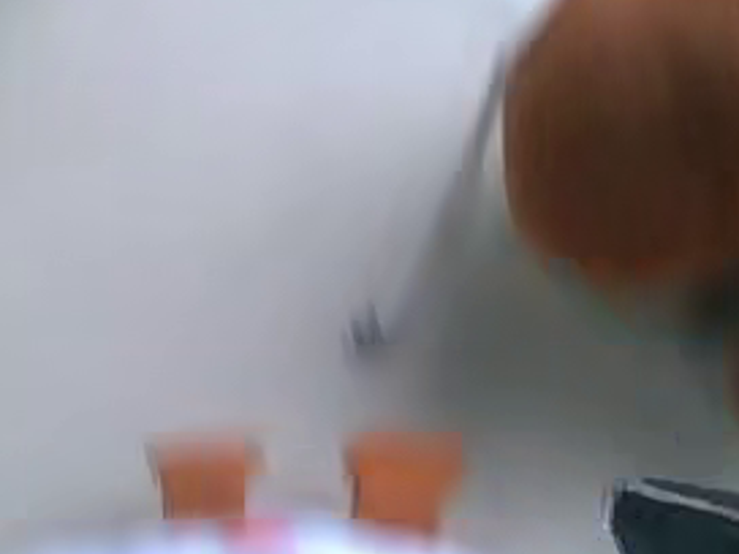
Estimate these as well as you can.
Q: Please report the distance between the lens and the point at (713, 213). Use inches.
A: 7.0 inches.
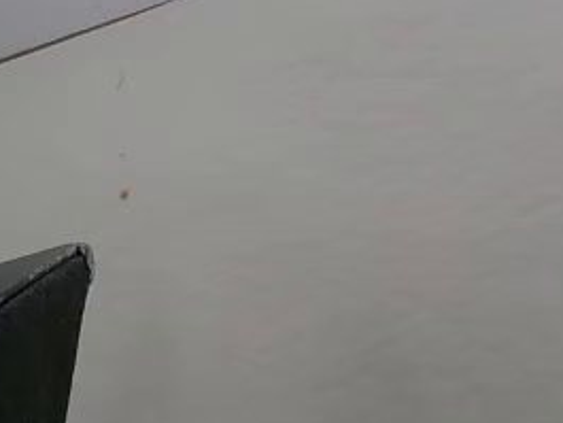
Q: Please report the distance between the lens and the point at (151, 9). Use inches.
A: 7.8 inches.
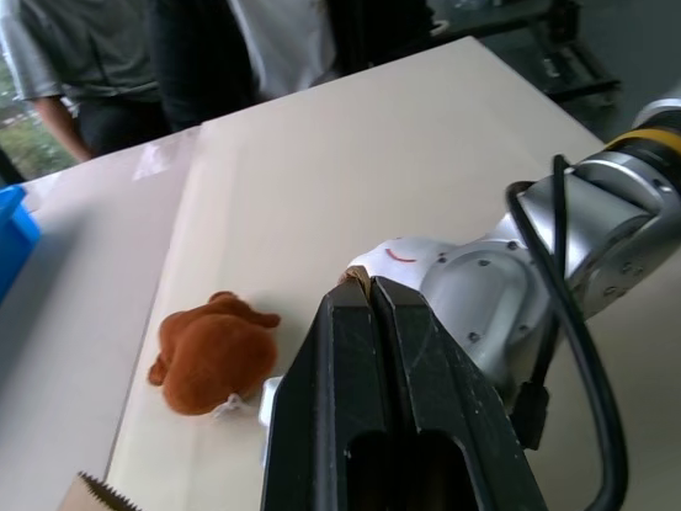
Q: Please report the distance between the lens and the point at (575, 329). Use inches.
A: 5.9 inches.
